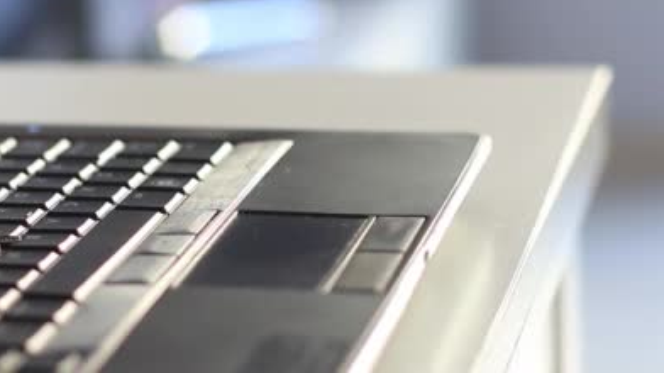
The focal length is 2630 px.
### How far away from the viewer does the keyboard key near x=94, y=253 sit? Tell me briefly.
Close to 86.5 cm.

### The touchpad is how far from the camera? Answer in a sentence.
The touchpad sits about 86.6 cm away.

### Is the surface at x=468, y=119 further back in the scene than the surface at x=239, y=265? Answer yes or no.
yes

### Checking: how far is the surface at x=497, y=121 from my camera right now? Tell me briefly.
108.8 cm from the camera.

